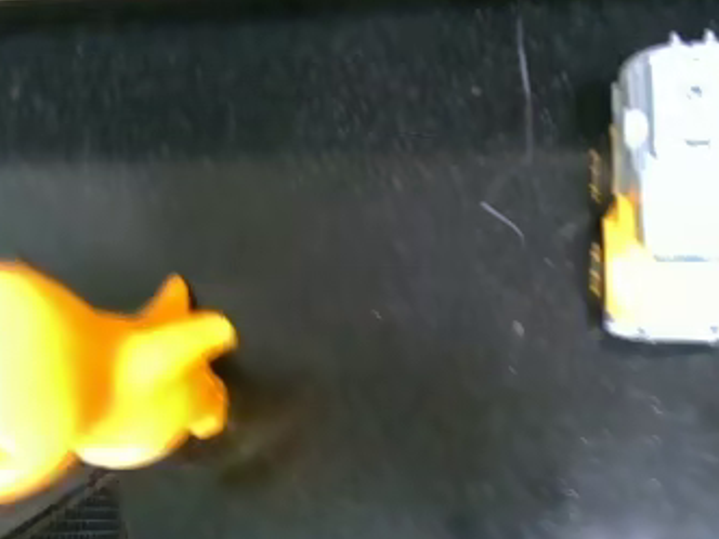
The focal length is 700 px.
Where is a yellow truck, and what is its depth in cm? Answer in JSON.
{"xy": [685, 200], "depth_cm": 24.3}
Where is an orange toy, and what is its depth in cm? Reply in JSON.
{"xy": [22, 379], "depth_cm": 20.8}
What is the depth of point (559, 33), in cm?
34.5
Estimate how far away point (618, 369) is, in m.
0.299
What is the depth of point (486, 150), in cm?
33.5
